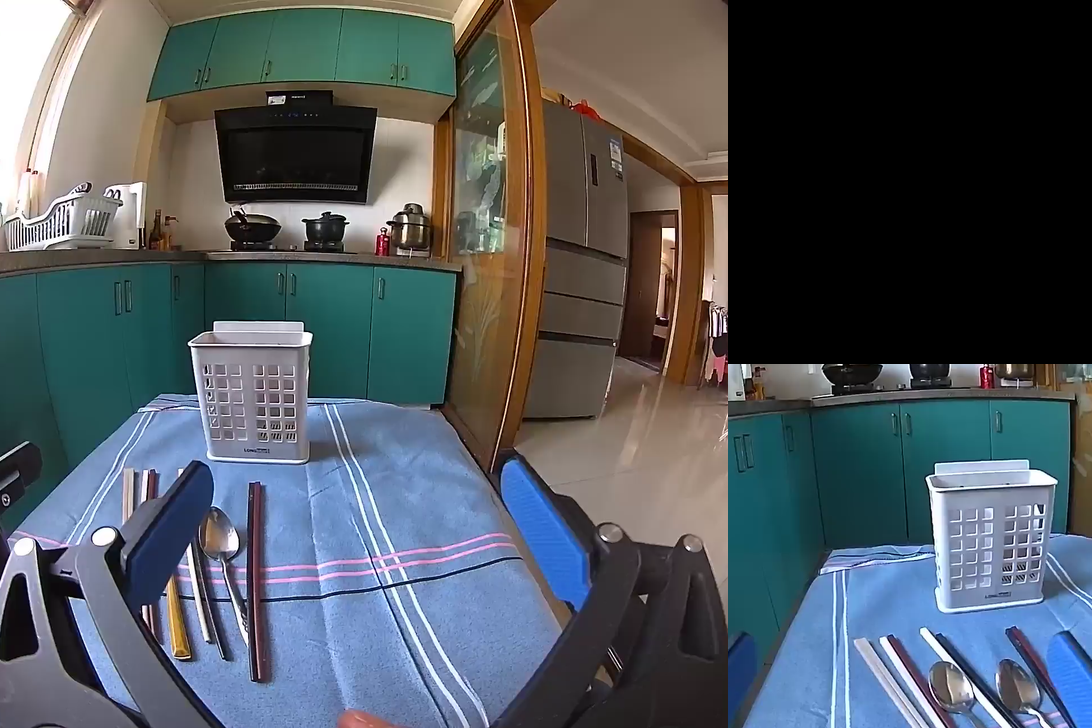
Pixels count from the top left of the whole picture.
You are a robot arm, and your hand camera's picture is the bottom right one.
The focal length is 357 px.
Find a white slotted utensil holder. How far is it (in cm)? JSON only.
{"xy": [991, 543], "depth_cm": 39.5}
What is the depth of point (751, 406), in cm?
95.5
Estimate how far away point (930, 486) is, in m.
0.39
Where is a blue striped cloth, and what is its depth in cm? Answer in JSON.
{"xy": [798, 720], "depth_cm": 27.5}
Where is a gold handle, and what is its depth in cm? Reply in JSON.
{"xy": [954, 693], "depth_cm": 28.4}
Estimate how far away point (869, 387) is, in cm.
174.9
